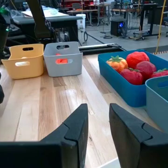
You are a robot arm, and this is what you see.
How far is the grey bin at pixel 62,59 in front of your fingers, counting only the gripper's forward direction, in inches? 16.9
Measure the sideways offset of the grey bin at pixel 62,59 from the jaws. Give it in inches. left: 3.5
